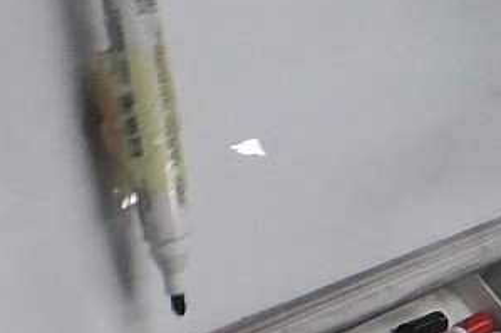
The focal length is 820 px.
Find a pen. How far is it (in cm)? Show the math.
Position in the image: (144, 97)
Endpoints: (120, 116), (176, 107)
Apparent size = √((176 − 120)² + (116 − 107)²) = 57 px
Physical size ≈ 1.8 cm
Depth = focal length × physical size / apparent size = 820 × 1.8 / 57 = 25.9 cm
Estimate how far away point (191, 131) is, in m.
0.279
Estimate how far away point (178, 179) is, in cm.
25.5
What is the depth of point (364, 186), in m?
0.335
